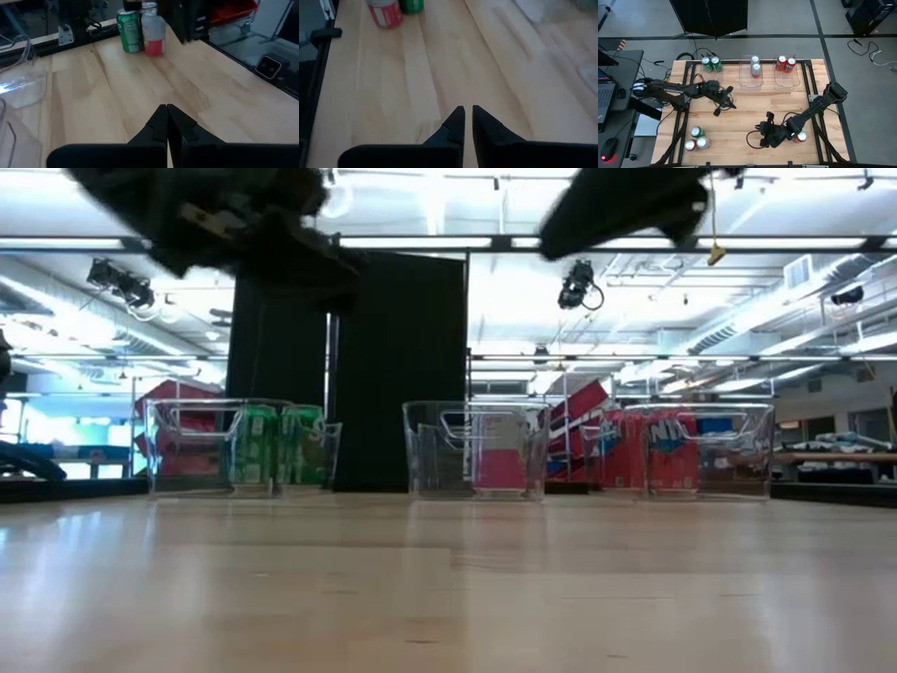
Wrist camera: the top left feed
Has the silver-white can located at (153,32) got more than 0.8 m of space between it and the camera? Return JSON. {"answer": false}
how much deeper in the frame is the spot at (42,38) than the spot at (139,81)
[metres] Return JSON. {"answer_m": 0.220}
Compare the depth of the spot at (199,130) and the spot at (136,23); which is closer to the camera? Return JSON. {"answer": "spot at (199,130)"}
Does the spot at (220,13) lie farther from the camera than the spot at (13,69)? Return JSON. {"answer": true}
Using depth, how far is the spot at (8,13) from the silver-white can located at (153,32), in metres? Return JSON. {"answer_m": 2.675}
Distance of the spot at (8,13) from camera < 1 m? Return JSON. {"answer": false}
